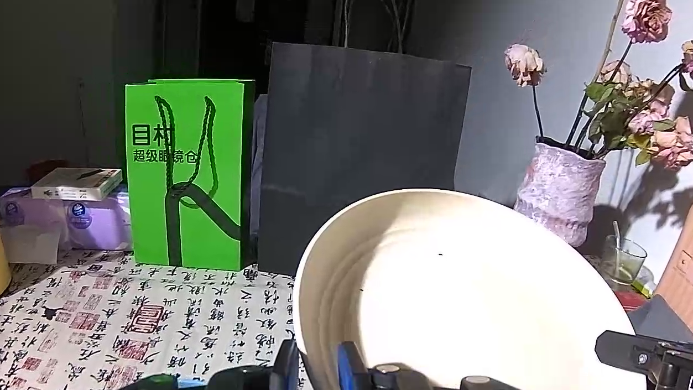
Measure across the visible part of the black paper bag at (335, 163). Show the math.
Actual span ≈ 26.0 cm
Edge pixels: (263, 153), (454, 180)
Span in pixels = √((454 - 263)² + (180 - 153)²) = 193 px
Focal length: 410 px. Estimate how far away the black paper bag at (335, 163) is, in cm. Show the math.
Distance from the camera = focal length × actual span / span in pixels = 410 × 26.0 / 193 = 55.2 cm
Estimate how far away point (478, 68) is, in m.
1.691
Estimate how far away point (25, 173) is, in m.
2.487
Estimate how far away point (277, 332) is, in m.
0.504
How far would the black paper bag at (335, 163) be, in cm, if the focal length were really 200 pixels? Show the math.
Distance from the camera = focal length × actual span / span in pixels = 200 × 26.0 / 193 = 26.9 cm
